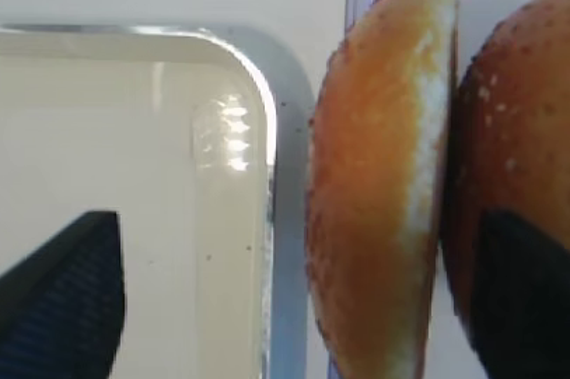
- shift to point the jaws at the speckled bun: 5 centimeters to the right, then 2 centimeters up
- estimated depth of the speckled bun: 12 centimeters
